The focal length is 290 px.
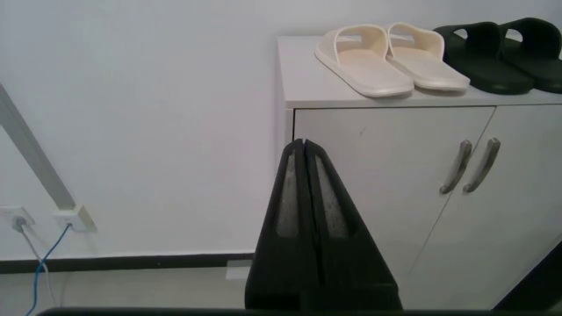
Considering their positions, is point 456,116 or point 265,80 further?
point 265,80

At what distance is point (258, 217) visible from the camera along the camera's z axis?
72.7cm

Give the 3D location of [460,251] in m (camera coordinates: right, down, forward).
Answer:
(0.302, 0.148, 0.468)

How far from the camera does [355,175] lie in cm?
34.3

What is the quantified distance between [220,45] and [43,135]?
397mm

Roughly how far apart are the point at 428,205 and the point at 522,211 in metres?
0.16

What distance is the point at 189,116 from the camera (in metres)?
0.55

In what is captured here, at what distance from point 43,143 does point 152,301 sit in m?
0.47

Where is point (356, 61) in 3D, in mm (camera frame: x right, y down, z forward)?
(93, -119, 337)

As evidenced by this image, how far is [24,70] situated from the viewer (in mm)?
487

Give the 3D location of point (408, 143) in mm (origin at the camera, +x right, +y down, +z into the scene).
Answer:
(147, -21, 321)

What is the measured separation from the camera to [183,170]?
628 millimetres

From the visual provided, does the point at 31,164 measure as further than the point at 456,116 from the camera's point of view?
Yes

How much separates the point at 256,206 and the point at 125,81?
1.277 feet

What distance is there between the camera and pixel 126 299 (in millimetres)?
766

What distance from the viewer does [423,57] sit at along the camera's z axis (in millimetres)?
341

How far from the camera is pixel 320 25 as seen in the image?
0.48m

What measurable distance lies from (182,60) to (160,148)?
195mm

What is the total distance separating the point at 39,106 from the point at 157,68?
239 mm

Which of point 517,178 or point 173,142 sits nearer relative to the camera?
point 517,178

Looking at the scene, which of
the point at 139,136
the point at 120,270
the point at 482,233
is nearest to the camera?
the point at 482,233

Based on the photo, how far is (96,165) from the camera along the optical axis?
1.992ft

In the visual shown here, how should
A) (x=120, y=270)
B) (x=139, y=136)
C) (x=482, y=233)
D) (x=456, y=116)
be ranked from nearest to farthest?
(x=456, y=116)
(x=482, y=233)
(x=139, y=136)
(x=120, y=270)
